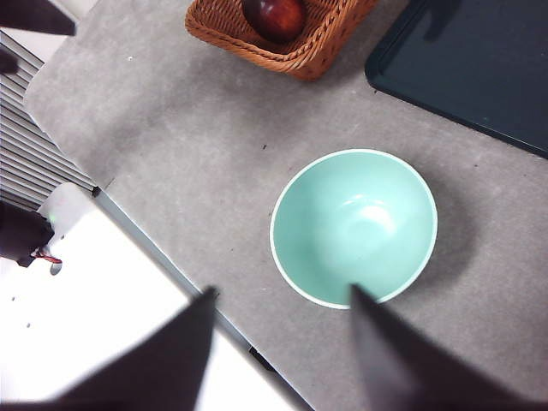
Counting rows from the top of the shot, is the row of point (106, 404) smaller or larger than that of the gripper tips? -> larger
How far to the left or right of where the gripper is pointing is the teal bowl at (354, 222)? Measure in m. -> right 0.063 m
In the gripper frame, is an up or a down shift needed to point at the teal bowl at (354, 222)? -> down
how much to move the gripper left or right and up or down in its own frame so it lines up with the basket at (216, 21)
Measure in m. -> left 0.075 m / up 0.107 m
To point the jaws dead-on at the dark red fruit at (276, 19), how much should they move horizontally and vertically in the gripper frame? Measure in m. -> left 0.004 m / up 0.105 m
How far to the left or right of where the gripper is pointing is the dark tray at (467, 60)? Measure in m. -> right 0.164 m
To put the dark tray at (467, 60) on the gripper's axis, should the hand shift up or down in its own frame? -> up
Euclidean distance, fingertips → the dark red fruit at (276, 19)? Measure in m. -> 0.352 m
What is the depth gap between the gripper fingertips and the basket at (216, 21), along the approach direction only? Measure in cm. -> 39.1 cm
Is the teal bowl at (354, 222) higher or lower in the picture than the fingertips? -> higher
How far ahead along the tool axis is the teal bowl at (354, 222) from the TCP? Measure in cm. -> 19.7 cm
